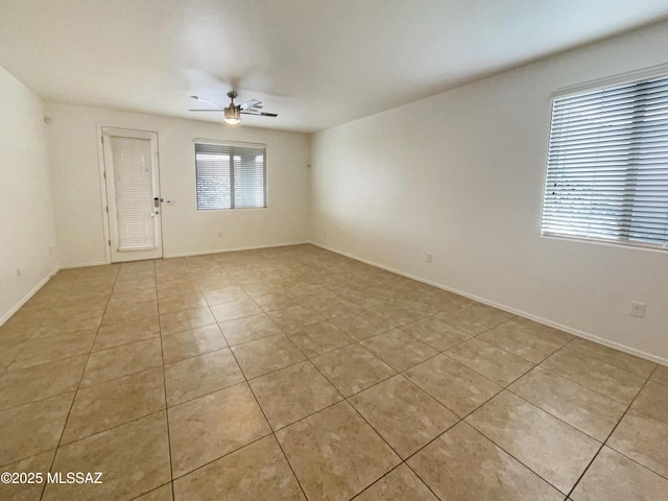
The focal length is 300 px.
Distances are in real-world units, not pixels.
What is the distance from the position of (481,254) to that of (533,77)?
1900 mm

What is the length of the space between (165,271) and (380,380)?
4075 mm

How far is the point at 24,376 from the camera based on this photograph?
7.06 feet

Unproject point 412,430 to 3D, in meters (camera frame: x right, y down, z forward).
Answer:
(0.45, 1.03, 1.72)

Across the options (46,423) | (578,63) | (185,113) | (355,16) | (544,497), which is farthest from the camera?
(185,113)

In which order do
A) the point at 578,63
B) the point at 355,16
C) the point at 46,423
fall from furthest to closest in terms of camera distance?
the point at 578,63 → the point at 355,16 → the point at 46,423

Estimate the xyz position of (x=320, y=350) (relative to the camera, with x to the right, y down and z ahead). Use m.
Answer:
(-0.11, 0.85, 2.57)

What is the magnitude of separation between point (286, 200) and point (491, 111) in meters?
4.62

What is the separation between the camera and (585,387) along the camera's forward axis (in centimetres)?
214

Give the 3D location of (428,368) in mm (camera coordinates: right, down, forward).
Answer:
(723, 907, 2314)

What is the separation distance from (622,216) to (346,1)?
2.85 m

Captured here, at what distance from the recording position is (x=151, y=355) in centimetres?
246

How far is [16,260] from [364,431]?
4.14 metres

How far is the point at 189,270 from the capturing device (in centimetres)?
491

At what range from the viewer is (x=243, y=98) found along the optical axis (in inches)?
169

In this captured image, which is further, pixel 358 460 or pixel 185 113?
pixel 185 113

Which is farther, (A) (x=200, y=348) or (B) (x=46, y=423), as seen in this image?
(A) (x=200, y=348)

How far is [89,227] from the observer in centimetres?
502

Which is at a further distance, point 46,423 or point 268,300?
point 268,300

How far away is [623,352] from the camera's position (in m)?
2.60

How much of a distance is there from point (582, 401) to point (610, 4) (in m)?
2.69

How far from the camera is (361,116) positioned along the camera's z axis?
17.3ft

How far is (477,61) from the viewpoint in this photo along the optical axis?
9.84ft
